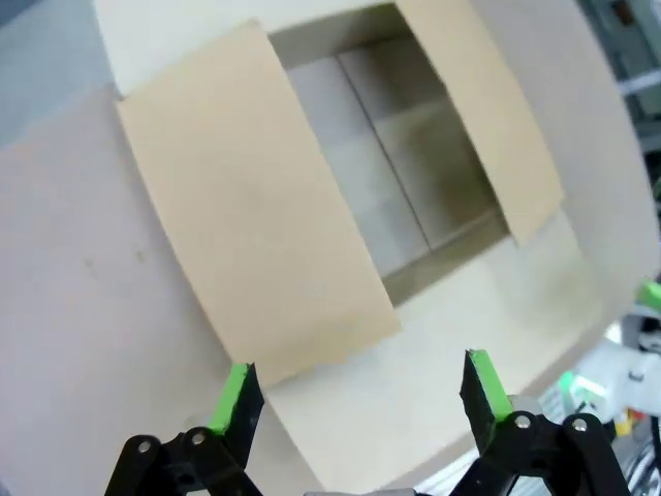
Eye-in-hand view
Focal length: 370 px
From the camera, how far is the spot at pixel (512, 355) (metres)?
About 0.333 m.
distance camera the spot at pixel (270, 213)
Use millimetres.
About 250 mm.
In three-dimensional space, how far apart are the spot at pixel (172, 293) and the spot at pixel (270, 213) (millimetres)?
About 168 mm.
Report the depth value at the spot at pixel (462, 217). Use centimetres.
About 43.1 cm.
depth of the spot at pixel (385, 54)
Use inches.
About 16.0 in.
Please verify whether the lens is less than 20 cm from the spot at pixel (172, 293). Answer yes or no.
No.
